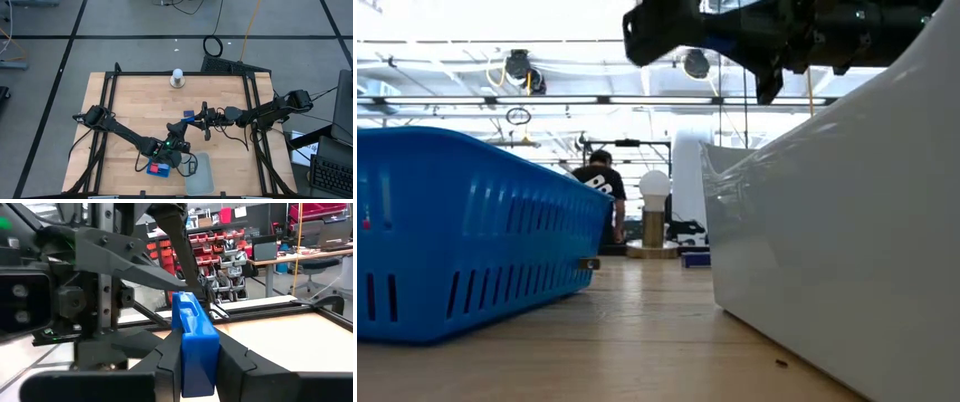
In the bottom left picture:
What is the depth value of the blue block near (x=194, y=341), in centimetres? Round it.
7 cm.
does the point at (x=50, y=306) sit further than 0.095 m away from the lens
Yes
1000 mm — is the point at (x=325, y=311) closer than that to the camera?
Yes
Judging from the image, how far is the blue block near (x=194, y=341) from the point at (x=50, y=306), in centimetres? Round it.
approx 12 cm
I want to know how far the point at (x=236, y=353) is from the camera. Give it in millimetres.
Estimated at 69 mm.
